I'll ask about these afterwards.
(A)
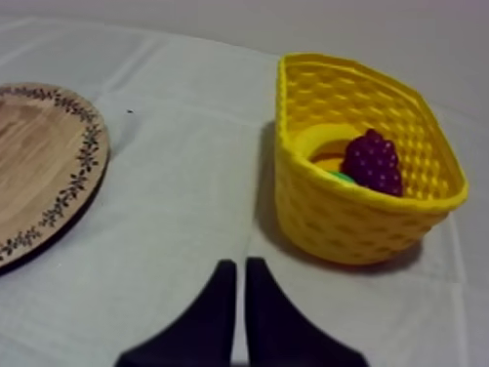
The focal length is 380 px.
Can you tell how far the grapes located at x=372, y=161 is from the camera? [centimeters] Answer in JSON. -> {"result_cm": 37.8}
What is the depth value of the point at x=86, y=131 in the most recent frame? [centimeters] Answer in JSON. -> {"result_cm": 38.5}
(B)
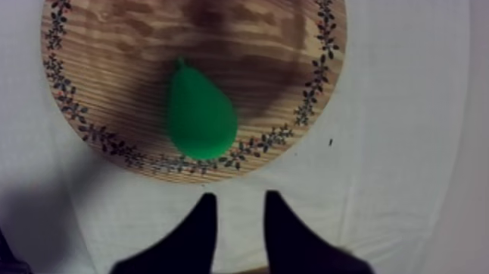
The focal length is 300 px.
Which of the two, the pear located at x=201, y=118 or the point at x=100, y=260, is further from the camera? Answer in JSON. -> {"result": "point at x=100, y=260"}
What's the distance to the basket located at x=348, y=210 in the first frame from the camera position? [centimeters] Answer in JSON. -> {"result_cm": 27.0}
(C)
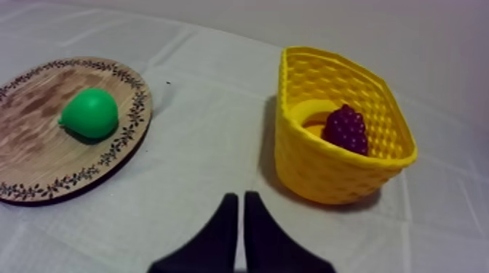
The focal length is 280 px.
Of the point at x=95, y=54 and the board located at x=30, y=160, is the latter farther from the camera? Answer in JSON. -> {"result": false}
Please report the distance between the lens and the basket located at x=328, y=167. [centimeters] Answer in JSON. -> {"result_cm": 27.6}
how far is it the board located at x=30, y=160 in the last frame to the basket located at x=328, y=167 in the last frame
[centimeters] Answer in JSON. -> {"result_cm": 35.2}
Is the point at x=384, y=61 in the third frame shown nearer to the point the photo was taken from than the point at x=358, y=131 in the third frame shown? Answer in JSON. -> {"result": false}
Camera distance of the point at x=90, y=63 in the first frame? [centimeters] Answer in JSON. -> {"result_cm": 50.3}
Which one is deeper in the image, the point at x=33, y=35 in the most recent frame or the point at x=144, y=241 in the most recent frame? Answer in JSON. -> {"result": "point at x=33, y=35 in the most recent frame"}
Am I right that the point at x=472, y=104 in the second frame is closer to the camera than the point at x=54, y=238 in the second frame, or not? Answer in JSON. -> {"result": false}
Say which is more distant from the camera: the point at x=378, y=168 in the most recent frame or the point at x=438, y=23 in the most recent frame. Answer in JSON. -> {"result": "point at x=438, y=23 in the most recent frame"}
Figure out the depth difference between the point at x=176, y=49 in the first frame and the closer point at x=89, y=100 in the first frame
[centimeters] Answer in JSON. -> {"result_cm": 13.0}
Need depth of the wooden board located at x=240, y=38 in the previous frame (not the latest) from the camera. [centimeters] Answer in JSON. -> {"result_cm": 26.6}
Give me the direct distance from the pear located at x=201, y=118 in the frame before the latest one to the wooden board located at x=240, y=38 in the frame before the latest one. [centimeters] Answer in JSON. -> {"result_cm": 9.1}
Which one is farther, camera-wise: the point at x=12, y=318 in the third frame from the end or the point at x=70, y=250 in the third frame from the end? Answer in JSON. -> {"result": "point at x=70, y=250 in the third frame from the end"}
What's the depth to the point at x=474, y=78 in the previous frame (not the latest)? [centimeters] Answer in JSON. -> {"result_cm": 32.9}
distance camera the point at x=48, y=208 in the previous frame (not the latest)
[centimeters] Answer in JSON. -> {"result_cm": 28.1}
